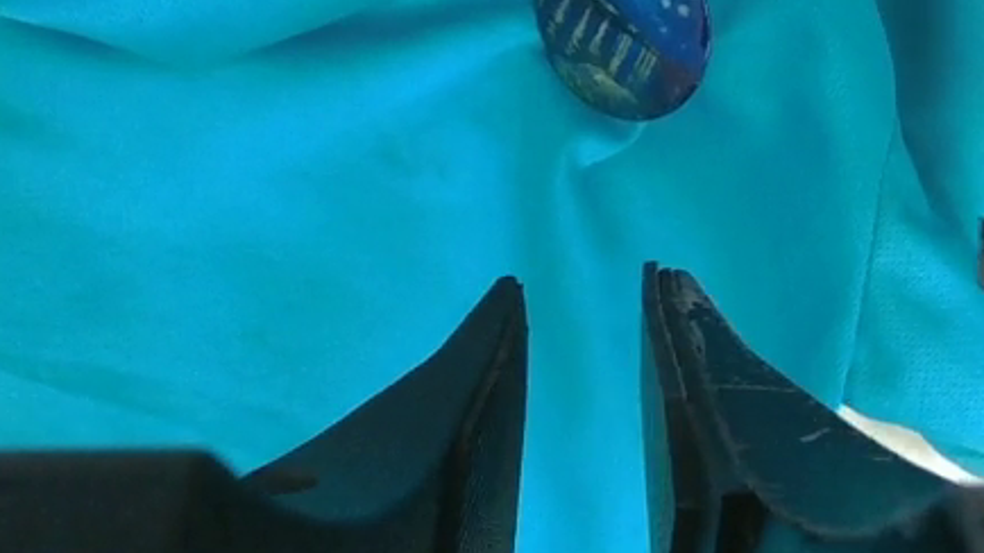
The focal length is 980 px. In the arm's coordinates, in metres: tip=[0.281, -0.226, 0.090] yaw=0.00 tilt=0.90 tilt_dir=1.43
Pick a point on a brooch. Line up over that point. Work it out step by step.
Brooch: at (626, 16)
Spot straight below the gripper: (540, 261)
Error right in the picture ≈ 0.015 m
Error up in the picture ≈ 0.050 m
Picture right, in the arm's axes = (cos(yaw), sin(yaw)) = (cos(0.00), sin(0.00)) = (1.000, 0.000)
Picture up, in the arm's axes = (-sin(yaw), cos(yaw)) = (0.000, 1.000)
Move = error right × picture right + error up × picture up = 0.015 × (1.000, 0.000) + 0.050 × (0.000, 1.000) = (0.015, 0.050) m
Target = tip + move = (0.281, -0.226) + (0.015, 0.050) = (0.296, -0.176) m
Length of the move = √(0.015² + 0.050²) = 0.052 m
Lined up to begin with (within 0.02 m)? 0.052 ≥ 0.02, so no
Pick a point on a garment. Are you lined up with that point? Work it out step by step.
Garment: at (184, 146)
Spot straight below the gripper: (540, 261)
Error right in the picture ≈ -0.075 m
Error up in the picture ≈ 0.024 m
Picture right, in the arm's axes = (cos(yaw), sin(yaw)) = (cos(0.00), sin(0.00)) = (1.000, 0.000)
Picture up, in the arm's axes = (-sin(yaw), cos(yaw)) = (0.000, 1.000)
Move = error right × picture right + error up × picture up = -0.075 × (1.000, 0.000) + 0.024 × (0.000, 1.000) = (-0.075, 0.024) m
Target = tip + move = (0.281, -0.226) + (-0.075, 0.024) = (0.206, -0.202) m
Length of the move = √((-0.075)² + 0.024²) = 0.079 m
Lined up (within 0.02 m)? 0.079 ≥ 0.02, so no
